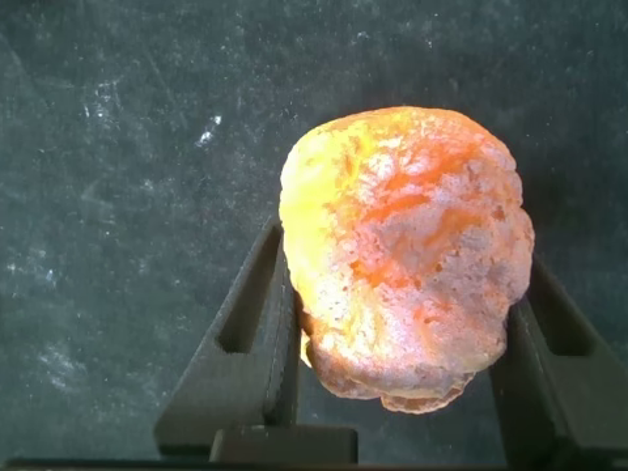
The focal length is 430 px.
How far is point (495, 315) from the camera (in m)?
0.08
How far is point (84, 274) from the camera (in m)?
0.14
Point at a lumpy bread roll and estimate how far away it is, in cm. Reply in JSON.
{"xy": [408, 228], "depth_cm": 7.6}
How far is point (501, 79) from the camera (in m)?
0.11
